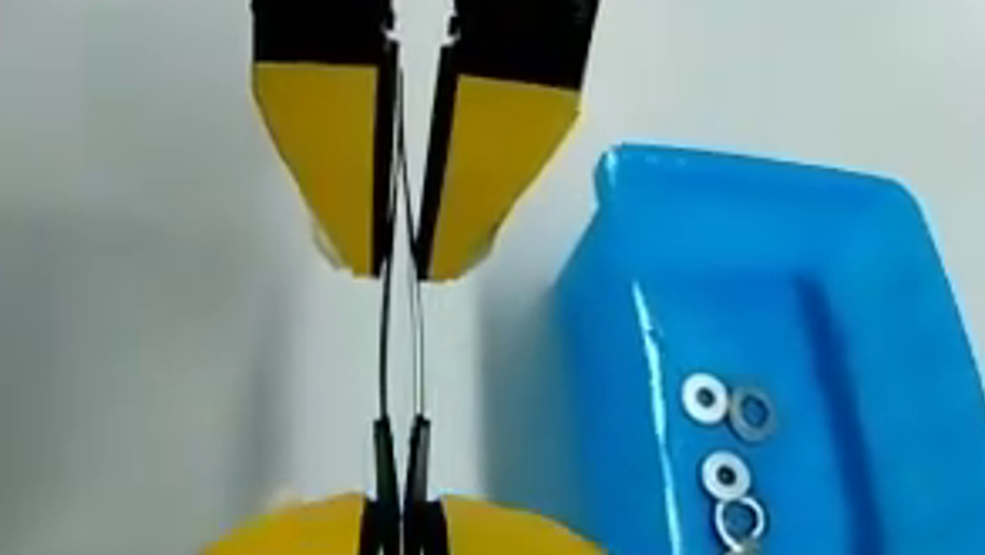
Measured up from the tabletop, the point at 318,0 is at 11.4cm.
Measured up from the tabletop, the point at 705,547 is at 0.0cm.
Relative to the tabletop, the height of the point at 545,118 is 10.3cm.
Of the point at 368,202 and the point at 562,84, the point at 562,84 is higher.
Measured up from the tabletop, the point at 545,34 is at 11.5cm.
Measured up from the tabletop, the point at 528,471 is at 0.0cm.
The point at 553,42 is 11.4cm above the tabletop.
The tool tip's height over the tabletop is 4.9cm.
